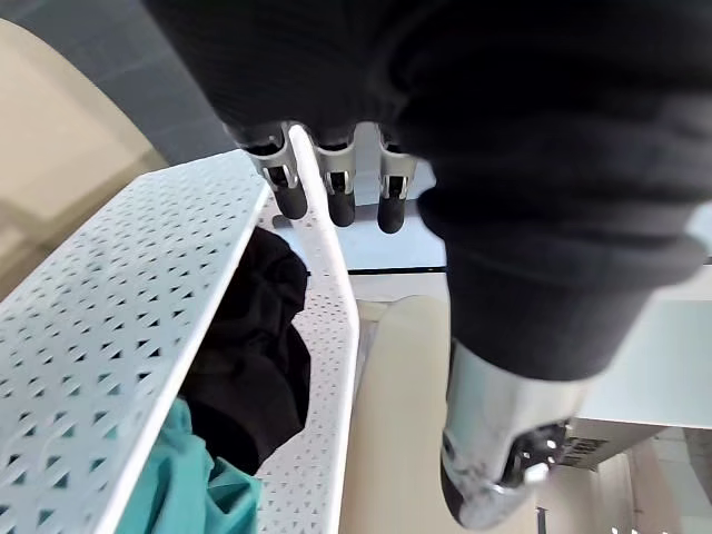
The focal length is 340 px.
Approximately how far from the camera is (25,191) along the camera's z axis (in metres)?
0.227

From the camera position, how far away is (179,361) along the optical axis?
0.334ft

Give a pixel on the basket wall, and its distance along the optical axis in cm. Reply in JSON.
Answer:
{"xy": [111, 335], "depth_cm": 12.0}

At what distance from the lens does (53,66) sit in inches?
10.15

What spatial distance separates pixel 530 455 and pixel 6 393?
170 mm

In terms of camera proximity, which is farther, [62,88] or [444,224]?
[62,88]

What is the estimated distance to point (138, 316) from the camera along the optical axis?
12.6 cm

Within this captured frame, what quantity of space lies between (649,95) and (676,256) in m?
0.030

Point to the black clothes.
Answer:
(249, 355)

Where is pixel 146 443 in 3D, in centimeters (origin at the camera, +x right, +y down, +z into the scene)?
(-6.0, 4.5, 9.2)

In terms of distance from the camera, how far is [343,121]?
2.39 inches

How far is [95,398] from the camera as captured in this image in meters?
0.099

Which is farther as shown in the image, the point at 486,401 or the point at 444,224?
the point at 486,401

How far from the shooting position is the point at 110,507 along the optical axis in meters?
0.082

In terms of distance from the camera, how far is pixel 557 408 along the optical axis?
80 mm

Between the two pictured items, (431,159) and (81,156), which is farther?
(81,156)

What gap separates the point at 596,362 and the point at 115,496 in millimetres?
119

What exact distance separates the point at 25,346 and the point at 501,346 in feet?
0.586

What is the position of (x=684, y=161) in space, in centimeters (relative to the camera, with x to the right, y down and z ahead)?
(4.6, -1.7, 4.8)
